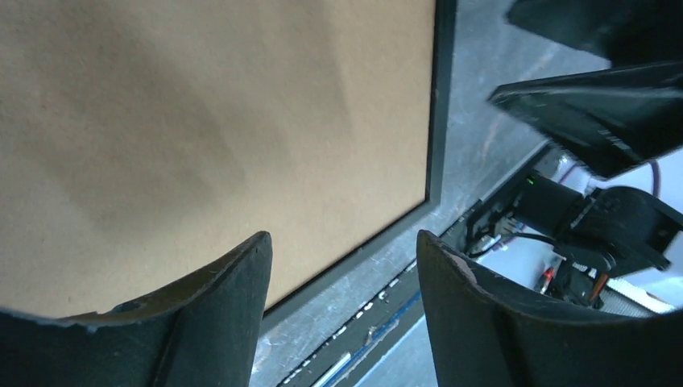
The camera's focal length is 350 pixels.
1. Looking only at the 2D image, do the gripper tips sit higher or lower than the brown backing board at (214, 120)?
lower
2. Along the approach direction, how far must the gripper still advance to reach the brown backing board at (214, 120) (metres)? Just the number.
0.037
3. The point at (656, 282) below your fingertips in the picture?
yes
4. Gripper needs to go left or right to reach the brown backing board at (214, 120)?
left
